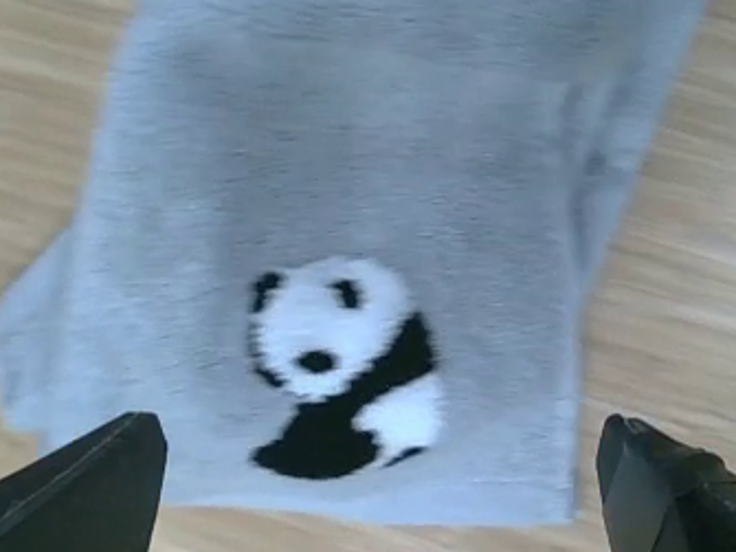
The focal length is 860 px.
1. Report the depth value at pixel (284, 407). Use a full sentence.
Pixel (284, 407) lies at roughly 8.3 inches from the camera.
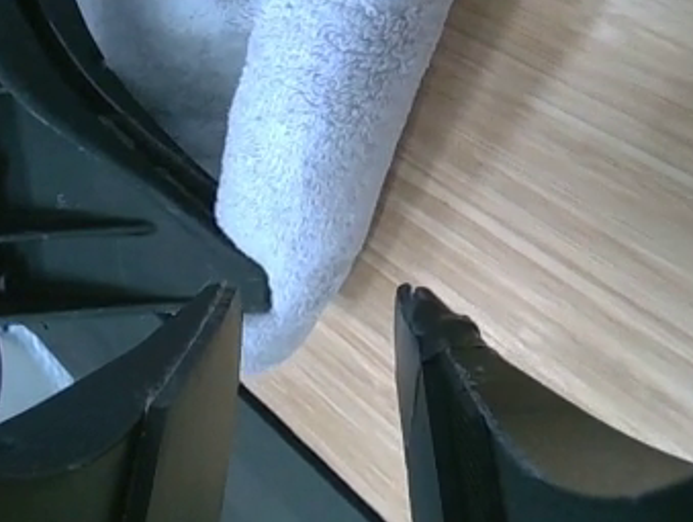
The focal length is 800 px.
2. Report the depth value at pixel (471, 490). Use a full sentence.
Pixel (471, 490) lies at roughly 3.1 inches from the camera.
